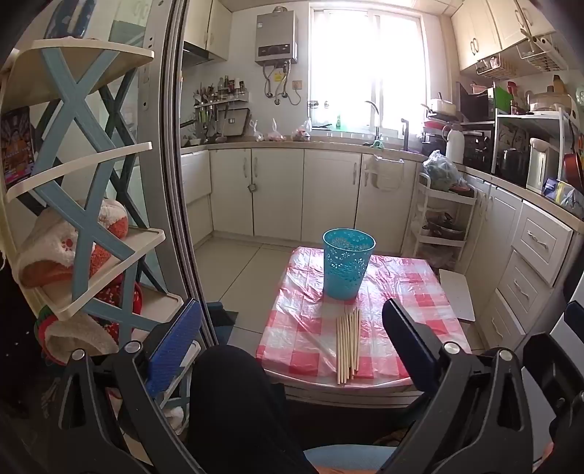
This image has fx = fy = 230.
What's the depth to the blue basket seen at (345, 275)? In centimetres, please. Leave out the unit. 53.2
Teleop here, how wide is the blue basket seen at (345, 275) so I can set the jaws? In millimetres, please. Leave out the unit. 108
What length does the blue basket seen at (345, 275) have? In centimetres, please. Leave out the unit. 19.2
